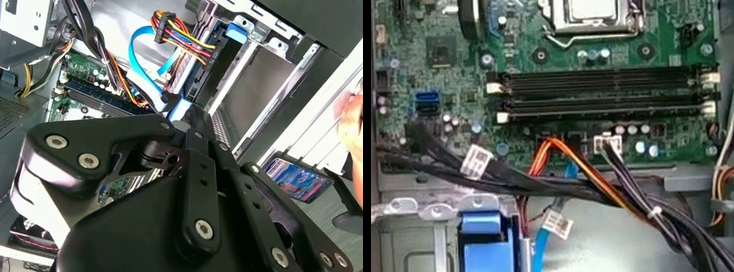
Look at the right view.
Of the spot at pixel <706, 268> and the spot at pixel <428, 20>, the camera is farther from the spot at pixel <428, 20>.
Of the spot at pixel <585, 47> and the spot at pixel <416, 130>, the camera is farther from the spot at pixel <585, 47>.
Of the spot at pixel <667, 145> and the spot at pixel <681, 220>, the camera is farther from the spot at pixel <667, 145>.
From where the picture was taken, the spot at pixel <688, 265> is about 38 cm away.
